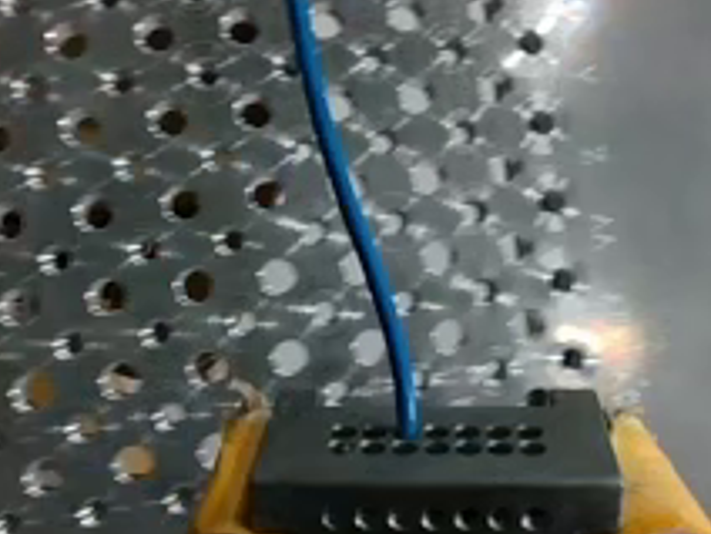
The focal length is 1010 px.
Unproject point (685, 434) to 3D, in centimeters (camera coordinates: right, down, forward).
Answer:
(8.4, 4.3, 25.2)

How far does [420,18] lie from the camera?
25.0cm

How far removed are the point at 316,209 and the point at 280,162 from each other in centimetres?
1.4

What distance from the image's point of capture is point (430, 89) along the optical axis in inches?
9.83

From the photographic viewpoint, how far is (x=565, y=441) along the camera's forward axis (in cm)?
11.4

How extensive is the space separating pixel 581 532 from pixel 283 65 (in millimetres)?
166

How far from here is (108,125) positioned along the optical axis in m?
0.243

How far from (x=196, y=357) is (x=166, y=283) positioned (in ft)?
0.062

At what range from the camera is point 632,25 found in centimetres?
25.5

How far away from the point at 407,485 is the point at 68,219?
0.517 ft

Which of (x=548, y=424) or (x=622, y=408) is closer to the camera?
(x=548, y=424)

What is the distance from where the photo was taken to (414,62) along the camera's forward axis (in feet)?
0.818

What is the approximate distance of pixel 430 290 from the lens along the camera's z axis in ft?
0.813

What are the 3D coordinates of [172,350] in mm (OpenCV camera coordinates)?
(-43, 20, 243)

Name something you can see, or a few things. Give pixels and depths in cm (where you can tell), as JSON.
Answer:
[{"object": "thin blue cable", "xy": [333, 169]}, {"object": "black multi-hole connector block", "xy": [437, 495], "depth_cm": 10.6}]

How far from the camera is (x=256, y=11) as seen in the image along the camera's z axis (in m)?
0.247

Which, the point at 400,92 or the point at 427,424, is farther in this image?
the point at 400,92
